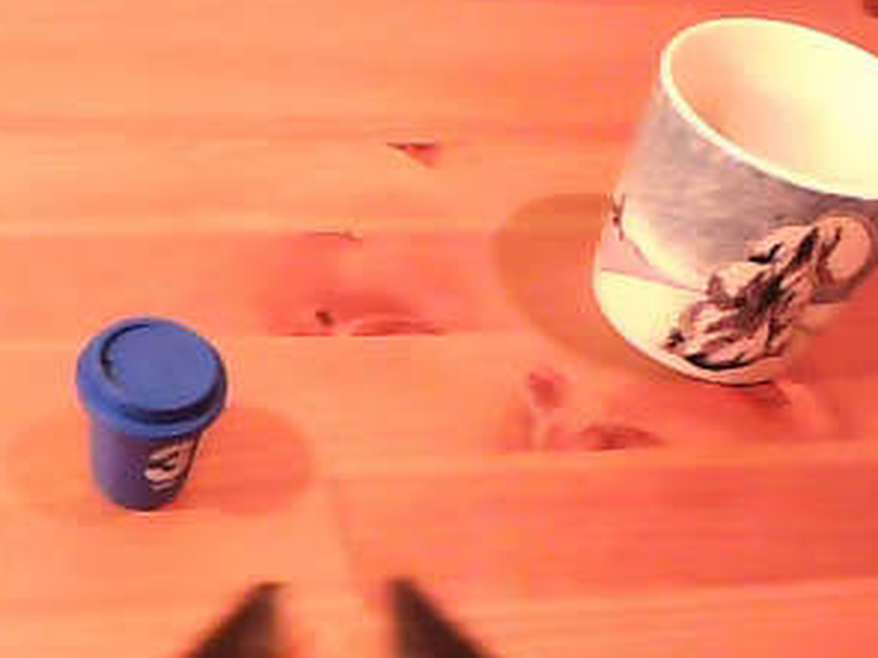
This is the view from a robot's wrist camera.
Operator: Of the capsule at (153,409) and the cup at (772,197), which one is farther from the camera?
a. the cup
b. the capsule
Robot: a.
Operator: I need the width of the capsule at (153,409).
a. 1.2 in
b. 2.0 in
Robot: a.
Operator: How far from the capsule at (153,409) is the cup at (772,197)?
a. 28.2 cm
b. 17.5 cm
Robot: b.
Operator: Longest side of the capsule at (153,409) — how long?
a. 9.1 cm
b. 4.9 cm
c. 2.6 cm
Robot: b.
